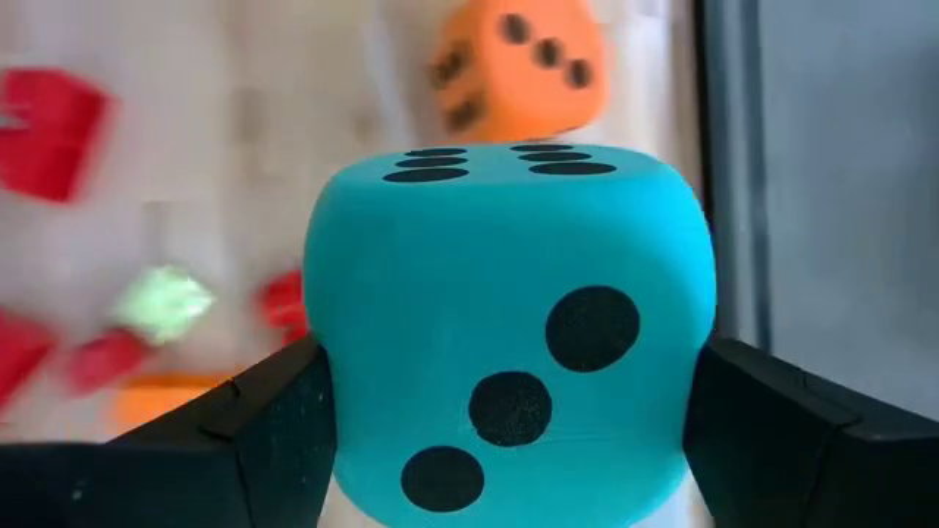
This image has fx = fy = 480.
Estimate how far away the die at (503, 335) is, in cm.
8.5
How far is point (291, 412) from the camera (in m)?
0.073
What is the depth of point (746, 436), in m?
0.074
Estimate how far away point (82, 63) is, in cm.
25.4
